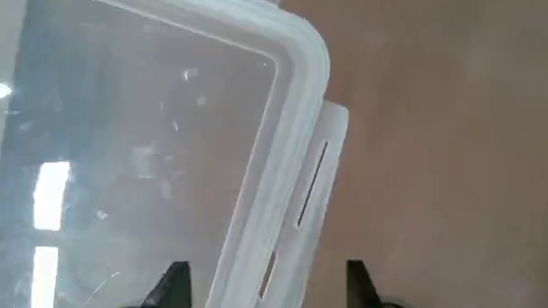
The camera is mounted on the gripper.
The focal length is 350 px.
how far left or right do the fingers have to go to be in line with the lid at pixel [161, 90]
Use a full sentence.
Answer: The side-to-side move that centers the gripper on the lid at pixel [161, 90] is 0.077m left.
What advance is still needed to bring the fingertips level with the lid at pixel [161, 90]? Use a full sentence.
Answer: The forward distance from the fingertips along the gripper's axis to the lid at pixel [161, 90] is 0.085m.
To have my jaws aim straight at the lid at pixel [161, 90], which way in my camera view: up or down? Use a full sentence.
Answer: From the wrist cam's viewpoint, getting the tool on the lid at pixel [161, 90] means going up.
